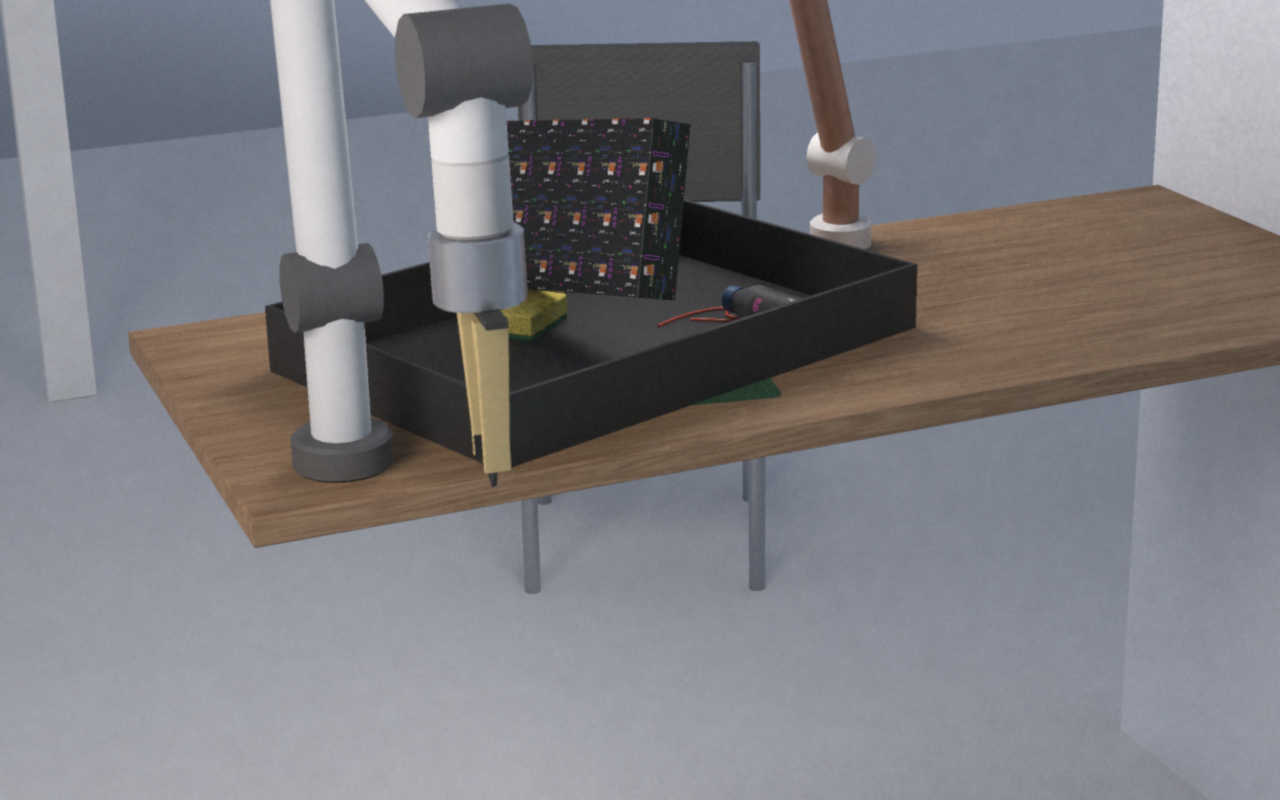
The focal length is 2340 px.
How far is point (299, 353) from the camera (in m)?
2.492
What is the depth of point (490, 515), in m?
4.273
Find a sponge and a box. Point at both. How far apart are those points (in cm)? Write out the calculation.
Sponge: pixel (536, 315), depth ~ 261.1 cm
Box: pixel (600, 203), depth ~ 251.9 cm
Difference across the image ~ 13.8 cm
Depth difference = 261.1 - 251.9 = 9.2 cm
Distance = sqrt(difference across the image**2 + depth difference**2) = sqrt(13.8**2 + 9.2**2) = 16.6 cm
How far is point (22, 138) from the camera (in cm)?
466.6
